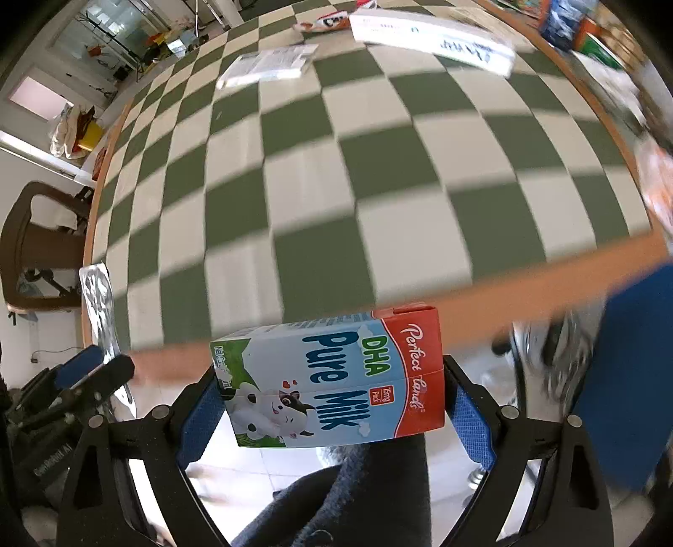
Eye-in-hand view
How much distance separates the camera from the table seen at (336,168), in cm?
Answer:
21.3 centimetres
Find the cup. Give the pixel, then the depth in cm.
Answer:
not in view
